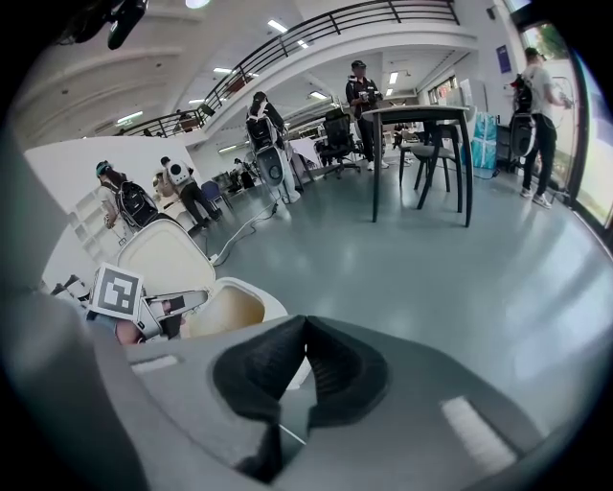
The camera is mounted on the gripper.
(1) quick q: point x=264, y=212 farther from cam than point x=246, y=293? (yes/no)
Solution: yes
(2) Estimate the distance from the camera to point x=192, y=227. Answer in a sentence.
Solution: I'd estimate 2.84 m.
(3) Is it the case that point x=401, y=199 lies farther from the camera than point x=297, y=308? (yes/no)
Solution: yes
(4) How far away from the viewer does point x=368, y=147 sit? Answer in a sentence.
Solution: Point x=368, y=147 sits about 2.08 m away.
